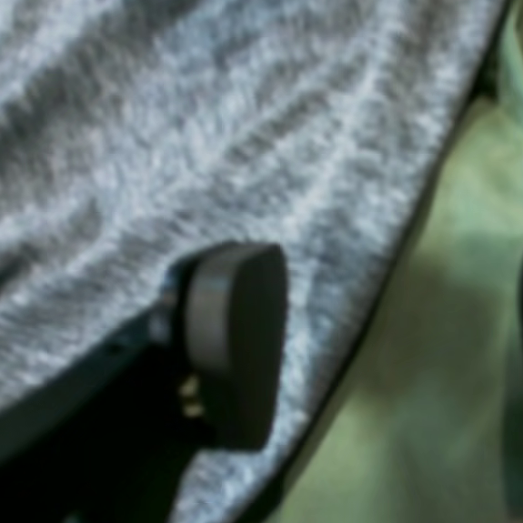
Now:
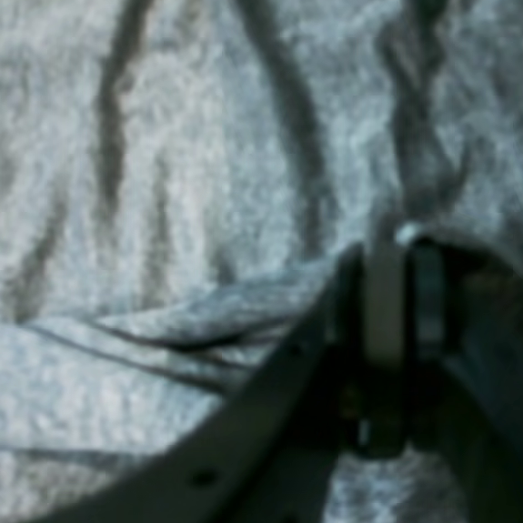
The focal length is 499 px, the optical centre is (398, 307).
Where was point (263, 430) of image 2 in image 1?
on the gripper
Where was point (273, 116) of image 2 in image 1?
out of view
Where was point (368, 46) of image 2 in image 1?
out of view
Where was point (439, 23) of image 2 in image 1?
out of view
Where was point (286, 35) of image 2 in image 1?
out of view
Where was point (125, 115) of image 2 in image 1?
out of view
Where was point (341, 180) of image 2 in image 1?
out of view
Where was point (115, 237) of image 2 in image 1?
out of view
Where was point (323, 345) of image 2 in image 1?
on the gripper
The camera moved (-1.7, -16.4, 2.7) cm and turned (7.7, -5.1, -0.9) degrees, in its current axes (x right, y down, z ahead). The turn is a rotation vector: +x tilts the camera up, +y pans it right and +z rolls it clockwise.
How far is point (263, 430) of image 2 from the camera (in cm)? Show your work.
Same point in image 1: it moves with the camera, so can't triangulate
Estimated depth ≈ 6.6 cm
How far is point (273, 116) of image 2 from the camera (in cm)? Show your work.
Same point in image 1: out of view, so can't triangulate
Estimated depth ≈ 16.7 cm
